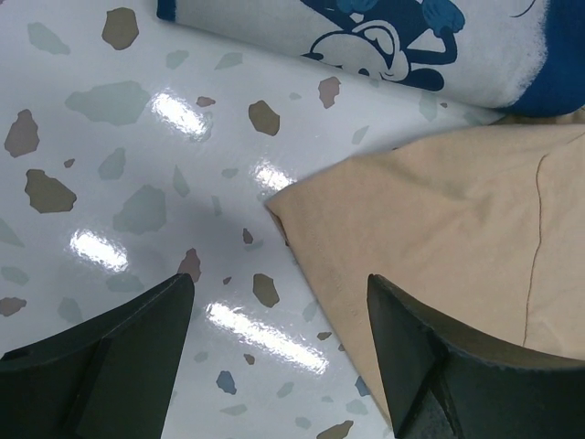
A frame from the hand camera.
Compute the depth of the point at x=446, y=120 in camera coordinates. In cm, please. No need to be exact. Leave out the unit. 22
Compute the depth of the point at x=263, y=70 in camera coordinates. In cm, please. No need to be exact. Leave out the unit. 18
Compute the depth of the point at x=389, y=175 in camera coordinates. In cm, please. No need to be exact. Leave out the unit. 21
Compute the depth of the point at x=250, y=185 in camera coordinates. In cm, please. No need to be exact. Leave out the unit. 19
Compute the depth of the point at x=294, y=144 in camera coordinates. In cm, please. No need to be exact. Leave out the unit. 19
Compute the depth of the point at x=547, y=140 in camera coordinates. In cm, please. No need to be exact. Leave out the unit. 20
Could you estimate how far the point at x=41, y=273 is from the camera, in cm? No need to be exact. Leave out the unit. 16
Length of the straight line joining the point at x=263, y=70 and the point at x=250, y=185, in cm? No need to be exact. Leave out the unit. 6
